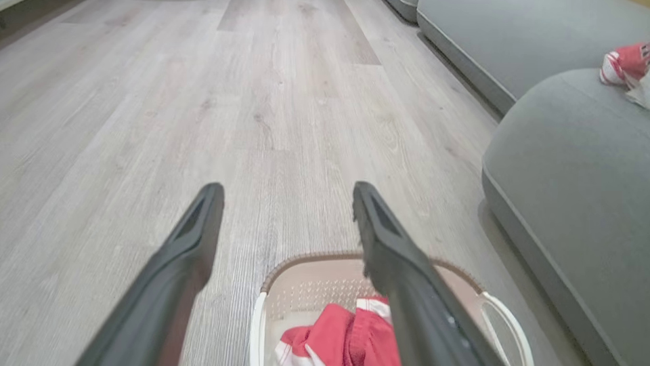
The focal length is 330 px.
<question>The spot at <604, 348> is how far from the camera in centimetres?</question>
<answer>47</answer>
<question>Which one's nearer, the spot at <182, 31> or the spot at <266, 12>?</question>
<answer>spot at <182, 31></answer>
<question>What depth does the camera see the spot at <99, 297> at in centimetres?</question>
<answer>53</answer>
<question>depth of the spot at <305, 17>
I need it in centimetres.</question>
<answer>177</answer>
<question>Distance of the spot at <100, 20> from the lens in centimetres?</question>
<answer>142</answer>
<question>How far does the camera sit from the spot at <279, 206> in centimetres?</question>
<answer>73</answer>
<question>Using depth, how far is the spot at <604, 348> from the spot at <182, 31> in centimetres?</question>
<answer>169</answer>
